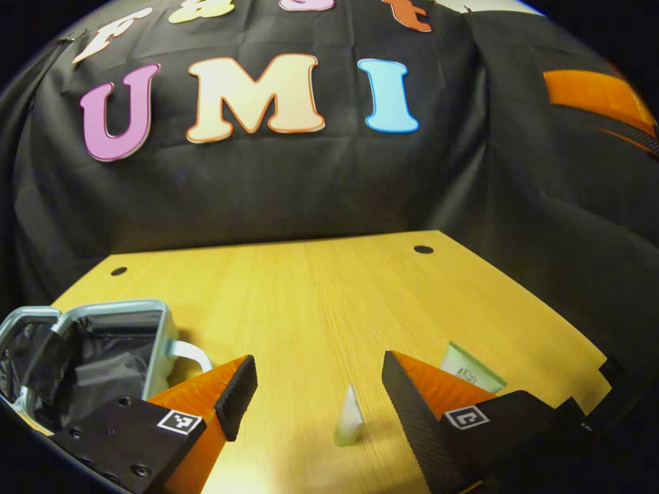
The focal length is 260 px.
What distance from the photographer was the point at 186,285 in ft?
1.530

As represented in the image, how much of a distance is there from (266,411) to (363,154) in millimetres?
643

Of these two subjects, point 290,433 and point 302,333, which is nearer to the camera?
point 290,433

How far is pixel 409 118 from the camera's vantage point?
585 millimetres

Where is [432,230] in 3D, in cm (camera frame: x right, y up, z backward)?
(33.0, 6.3, -75.7)

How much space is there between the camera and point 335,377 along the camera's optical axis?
10.81 inches

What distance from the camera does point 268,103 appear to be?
501 mm

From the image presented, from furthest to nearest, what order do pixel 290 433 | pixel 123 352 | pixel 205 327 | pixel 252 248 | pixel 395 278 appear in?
pixel 252 248 > pixel 395 278 > pixel 205 327 > pixel 123 352 > pixel 290 433

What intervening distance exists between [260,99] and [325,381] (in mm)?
650

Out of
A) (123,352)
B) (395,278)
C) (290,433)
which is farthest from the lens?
(395,278)

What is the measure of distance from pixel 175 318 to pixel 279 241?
0.380 metres

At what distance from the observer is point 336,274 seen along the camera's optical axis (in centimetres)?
52.6

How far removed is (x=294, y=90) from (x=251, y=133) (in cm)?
16.3

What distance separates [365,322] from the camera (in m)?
0.377

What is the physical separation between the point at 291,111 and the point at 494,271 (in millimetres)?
670

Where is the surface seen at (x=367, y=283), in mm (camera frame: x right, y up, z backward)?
(75, -82, -490)

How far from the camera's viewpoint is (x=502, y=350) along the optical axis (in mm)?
300

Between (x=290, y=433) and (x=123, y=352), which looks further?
(x=123, y=352)

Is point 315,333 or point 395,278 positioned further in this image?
point 395,278

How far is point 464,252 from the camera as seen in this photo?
2.061 ft

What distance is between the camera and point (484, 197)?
620 mm

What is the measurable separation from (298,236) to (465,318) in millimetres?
482

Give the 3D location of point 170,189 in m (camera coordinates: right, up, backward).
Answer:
(-0.411, 0.175, -0.546)
